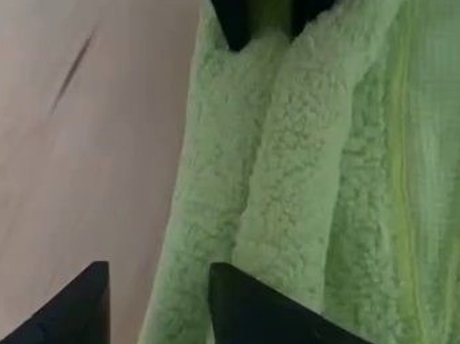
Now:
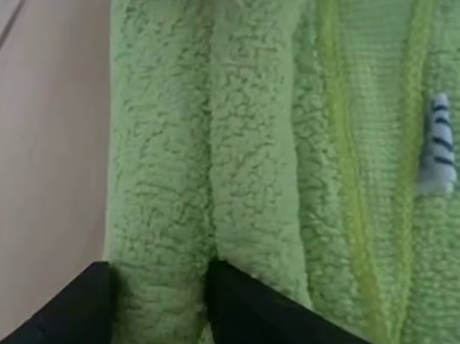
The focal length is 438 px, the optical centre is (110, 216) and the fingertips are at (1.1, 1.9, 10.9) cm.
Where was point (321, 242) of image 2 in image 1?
[371, 282]
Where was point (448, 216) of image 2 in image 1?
out of view
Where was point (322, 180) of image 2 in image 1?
[378, 223]
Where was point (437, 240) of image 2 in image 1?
out of view
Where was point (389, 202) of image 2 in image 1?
[438, 254]
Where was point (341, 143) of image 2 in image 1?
[396, 193]
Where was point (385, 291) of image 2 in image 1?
[427, 334]
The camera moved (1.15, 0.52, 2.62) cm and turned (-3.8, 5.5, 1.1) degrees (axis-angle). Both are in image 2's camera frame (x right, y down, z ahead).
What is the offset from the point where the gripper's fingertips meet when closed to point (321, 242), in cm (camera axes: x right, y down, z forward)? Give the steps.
In image 1: (371, 282)
Lens distortion: small, but the shift is too small to rely on once the turn is undone
Depth by eye ≈ 10.7 cm
Right of the camera = (x - centre x) * depth / focal length = (321 - 110) * 10.7 / 438 = 5.2 cm
Down from the camera = (y - centre y) * depth / focal length = (242 - 216) * 10.7 / 438 = 0.6 cm
From the fingertips = (right, down, depth) - fingertips = (5.2, 0.6, 10.7) - (1.1, 1.9, 10.9) = (4.1, -1.3, -0.2) cm
Would the fingertips close on that exact spot? maybe
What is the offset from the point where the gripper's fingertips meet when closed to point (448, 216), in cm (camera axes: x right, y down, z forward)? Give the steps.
In image 1: out of view, so can't triangulate
Depth by eye ≈ 10.8 cm
Right of the camera = (x - centre x) * depth / focal length = (448 - 110) * 10.8 / 438 = 8.3 cm
Down from the camera = (y - centre y) * depth / focal length = (216 - 216) * 10.8 / 438 = 0.0 cm
From the fingertips = (right, down, depth) - fingertips = (8.3, 0.0, 10.8) - (1.1, 1.9, 10.9) = (7.2, -1.9, -0.1) cm
Would the fingertips close on that exact spot? no
